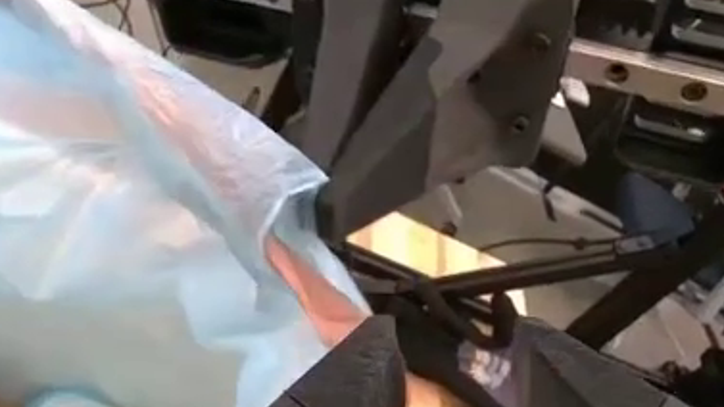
What's the camera depth reading for the spot at pixel x=377, y=400?
7.6 centimeters.
What's the camera depth reading for the spot at pixel x=415, y=167?
13.8 centimeters.
What's the camera depth reading for the spot at pixel x=346, y=156?
12.5 centimeters.
What's the camera depth reading for the spot at pixel x=415, y=0?
16.6 centimeters.
What's the camera depth reading for the spot at pixel x=18, y=356?
26.9 centimeters.
